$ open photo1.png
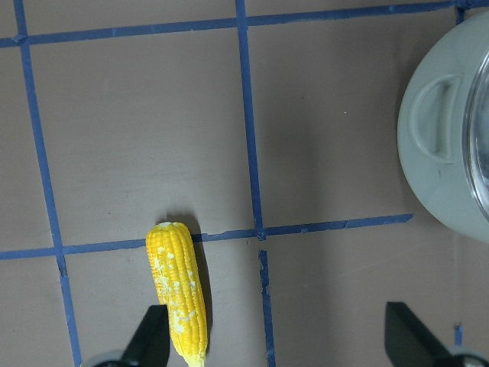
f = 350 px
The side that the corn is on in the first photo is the left.
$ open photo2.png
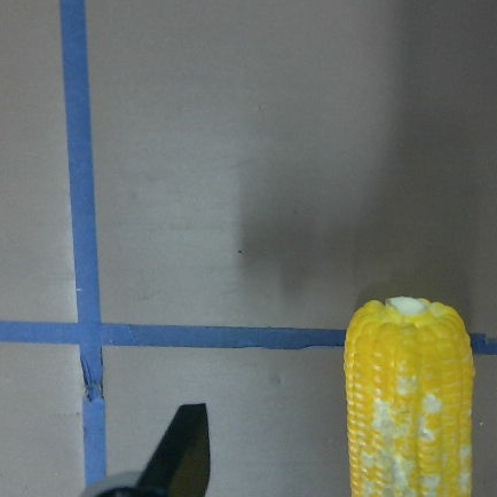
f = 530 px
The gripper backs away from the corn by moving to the left.
